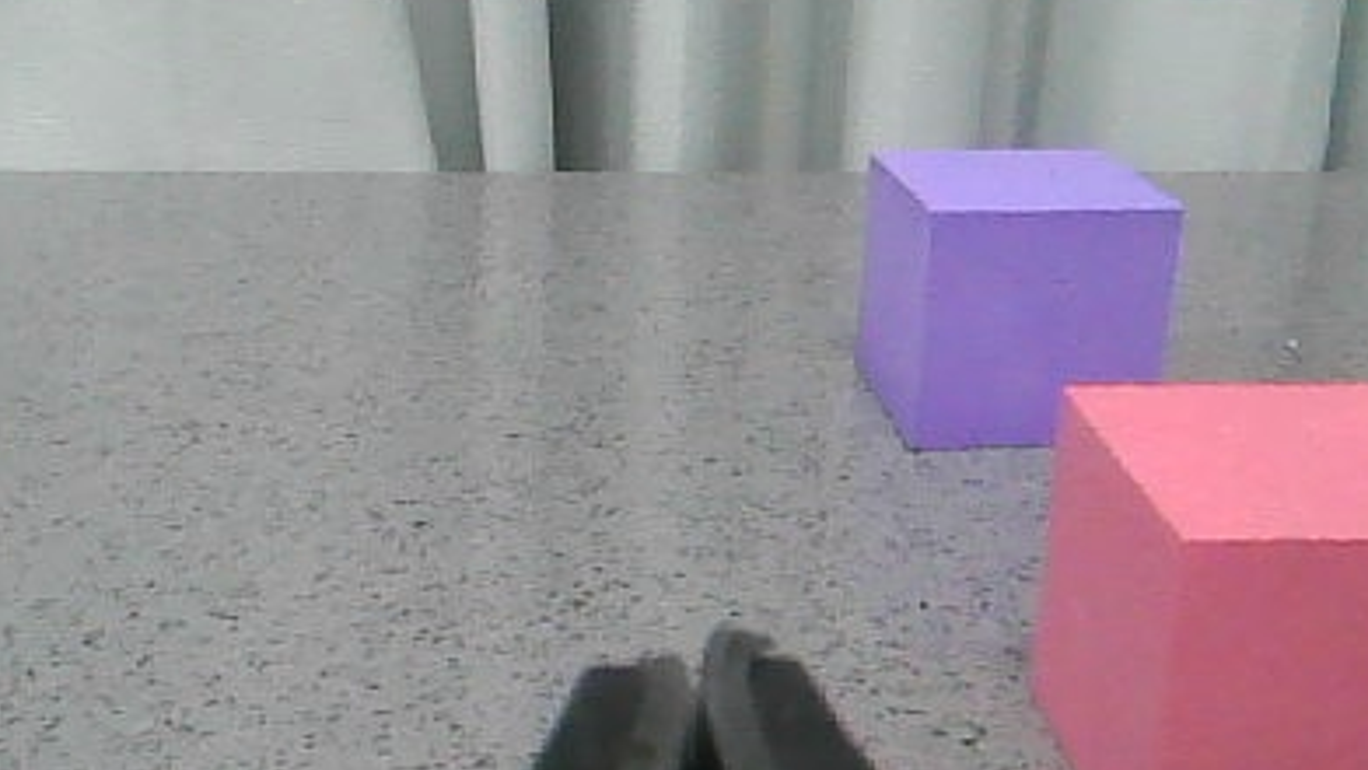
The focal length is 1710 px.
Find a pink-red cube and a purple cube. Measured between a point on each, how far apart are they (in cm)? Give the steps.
Pink-red cube: pixel (1310, 610), depth ≈ 24.2 cm
Purple cube: pixel (1016, 260), depth ≈ 39.7 cm
Gap across the image ≈ 6.0 cm
Depth gap = 39.7 - 24.2 = 15.5 cm
Straight-line distance = √(gap across the image² + depth gap²) = √(6.0² + 15.5²) = 16.6 cm
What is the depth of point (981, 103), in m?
0.69
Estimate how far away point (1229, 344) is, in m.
0.49
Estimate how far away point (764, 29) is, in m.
0.69
